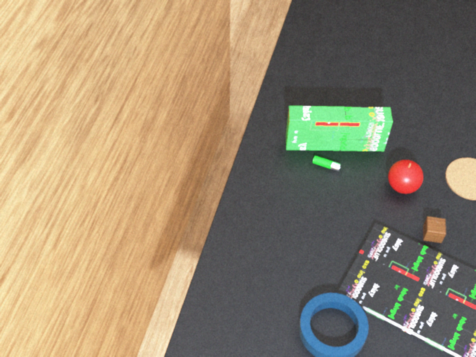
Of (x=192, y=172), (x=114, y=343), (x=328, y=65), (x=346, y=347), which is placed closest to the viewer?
(x=346, y=347)

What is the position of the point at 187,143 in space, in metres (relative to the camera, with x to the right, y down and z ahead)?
(-0.138, -0.096, 1.846)

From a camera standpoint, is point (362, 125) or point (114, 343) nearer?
point (362, 125)

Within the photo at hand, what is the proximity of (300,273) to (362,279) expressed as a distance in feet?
0.338

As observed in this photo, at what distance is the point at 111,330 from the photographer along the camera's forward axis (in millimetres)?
1546

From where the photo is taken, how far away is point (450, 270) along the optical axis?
3.704 feet

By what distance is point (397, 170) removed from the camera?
1.202 m

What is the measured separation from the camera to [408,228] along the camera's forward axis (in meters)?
1.191

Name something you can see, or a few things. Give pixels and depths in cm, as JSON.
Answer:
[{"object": "box", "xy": [338, 128], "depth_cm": 123.8}]

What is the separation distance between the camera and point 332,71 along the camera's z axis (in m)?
1.416

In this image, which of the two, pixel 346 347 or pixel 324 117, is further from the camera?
pixel 324 117

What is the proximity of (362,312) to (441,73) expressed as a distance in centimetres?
59.7

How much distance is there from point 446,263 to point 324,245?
20.4 cm

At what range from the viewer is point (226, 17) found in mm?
1964

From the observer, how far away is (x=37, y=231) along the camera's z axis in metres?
1.036

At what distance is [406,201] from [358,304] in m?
0.234

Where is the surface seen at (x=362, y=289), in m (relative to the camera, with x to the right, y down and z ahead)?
(0.203, 0.181, 1.106)

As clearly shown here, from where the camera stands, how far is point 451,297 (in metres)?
1.100
